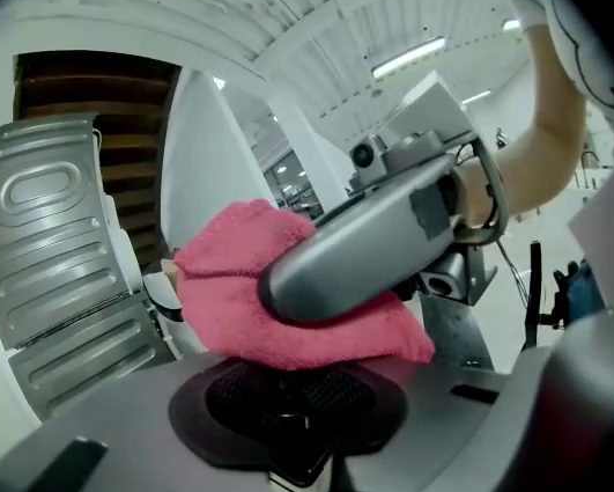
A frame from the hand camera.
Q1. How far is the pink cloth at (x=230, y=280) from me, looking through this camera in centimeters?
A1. 7.4cm

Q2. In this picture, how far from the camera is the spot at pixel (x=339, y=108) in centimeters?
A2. 273.3cm

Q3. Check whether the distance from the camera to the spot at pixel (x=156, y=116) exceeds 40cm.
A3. Yes

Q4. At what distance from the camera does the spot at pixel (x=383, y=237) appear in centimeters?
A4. 7.2cm

